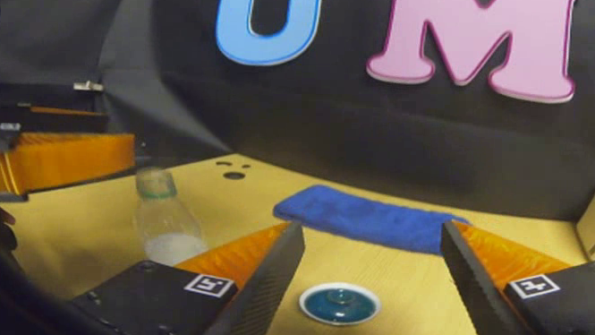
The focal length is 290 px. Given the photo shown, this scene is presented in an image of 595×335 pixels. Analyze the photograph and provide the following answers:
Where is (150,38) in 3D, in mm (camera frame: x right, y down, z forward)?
(-592, -490, 870)

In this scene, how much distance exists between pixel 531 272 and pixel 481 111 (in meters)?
0.461

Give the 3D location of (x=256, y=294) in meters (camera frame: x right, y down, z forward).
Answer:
(-0.018, 0.052, 0.095)

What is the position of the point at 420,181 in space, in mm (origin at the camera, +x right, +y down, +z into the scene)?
(257, 39, 561)

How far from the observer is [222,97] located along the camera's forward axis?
758mm

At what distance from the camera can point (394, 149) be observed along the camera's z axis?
22.09 inches

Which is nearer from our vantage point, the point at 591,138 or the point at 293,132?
the point at 591,138

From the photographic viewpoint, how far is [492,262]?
9.2 centimetres

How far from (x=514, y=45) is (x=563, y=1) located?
161mm

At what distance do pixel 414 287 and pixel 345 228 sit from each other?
0.175 metres

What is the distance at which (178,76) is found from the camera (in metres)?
0.837

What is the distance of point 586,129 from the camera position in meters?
0.315

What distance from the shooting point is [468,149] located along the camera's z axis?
474mm

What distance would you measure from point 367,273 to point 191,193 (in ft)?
1.362

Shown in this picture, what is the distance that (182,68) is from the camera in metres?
0.817

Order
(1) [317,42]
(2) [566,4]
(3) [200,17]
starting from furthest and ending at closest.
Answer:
1. (3) [200,17]
2. (1) [317,42]
3. (2) [566,4]

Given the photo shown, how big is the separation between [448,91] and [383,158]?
8.32 inches

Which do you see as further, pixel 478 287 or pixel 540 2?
pixel 540 2

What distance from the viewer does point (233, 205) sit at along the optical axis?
58.0cm

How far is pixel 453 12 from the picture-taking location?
0.389 m

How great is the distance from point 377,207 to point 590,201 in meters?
0.480

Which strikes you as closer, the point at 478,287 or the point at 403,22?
the point at 478,287

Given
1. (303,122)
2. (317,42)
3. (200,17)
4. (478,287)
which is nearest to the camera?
(478,287)
